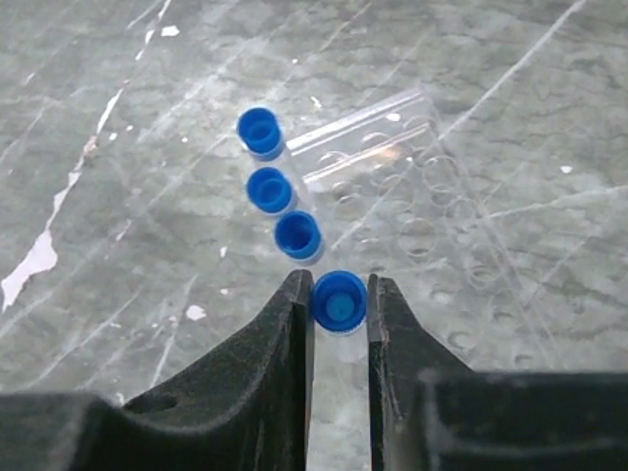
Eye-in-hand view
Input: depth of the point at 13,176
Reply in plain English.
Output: The depth is 0.310 meters.
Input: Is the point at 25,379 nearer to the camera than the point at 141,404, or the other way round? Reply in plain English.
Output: It looks like the point at 141,404 is nearer.
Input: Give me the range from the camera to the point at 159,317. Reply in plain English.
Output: 0.279 meters.
